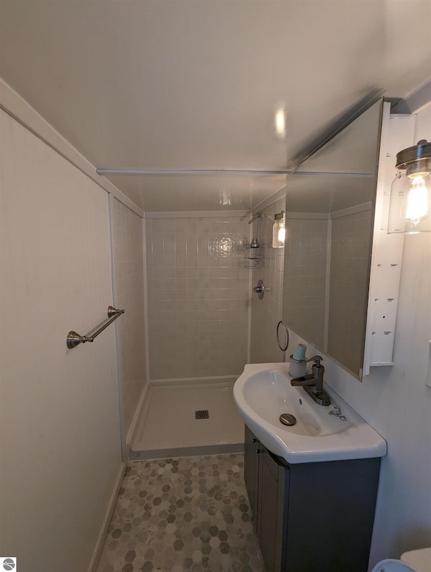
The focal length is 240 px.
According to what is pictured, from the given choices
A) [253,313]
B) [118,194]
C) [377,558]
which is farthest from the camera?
[253,313]

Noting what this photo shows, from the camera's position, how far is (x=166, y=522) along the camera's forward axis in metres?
1.37

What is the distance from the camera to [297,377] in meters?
1.27

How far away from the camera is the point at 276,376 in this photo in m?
1.36

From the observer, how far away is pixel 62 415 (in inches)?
36.1

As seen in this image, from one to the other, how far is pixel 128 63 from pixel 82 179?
725 millimetres

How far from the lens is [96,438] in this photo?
1254 mm

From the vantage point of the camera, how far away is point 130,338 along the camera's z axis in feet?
6.69

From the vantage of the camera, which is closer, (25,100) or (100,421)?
(25,100)

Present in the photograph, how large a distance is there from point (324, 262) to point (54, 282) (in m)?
1.11

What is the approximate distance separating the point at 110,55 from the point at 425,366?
114cm

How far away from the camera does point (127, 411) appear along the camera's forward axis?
1864 millimetres

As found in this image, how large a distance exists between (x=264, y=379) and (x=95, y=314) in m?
1.00

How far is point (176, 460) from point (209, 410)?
0.60 m

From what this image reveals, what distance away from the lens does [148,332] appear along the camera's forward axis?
2705mm

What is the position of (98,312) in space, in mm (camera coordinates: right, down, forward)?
(-643, 146, 1299)

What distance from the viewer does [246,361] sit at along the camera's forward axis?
2.82 meters

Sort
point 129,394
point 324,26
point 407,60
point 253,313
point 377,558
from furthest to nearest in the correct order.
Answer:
point 253,313, point 129,394, point 377,558, point 407,60, point 324,26

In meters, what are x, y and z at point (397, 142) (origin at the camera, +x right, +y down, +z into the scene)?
(0.55, -0.43, 0.71)

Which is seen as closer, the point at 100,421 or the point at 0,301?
the point at 0,301

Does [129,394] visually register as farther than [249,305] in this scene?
No

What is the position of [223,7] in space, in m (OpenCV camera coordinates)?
(0.01, -0.50, 0.43)

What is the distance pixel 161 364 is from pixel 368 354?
237cm
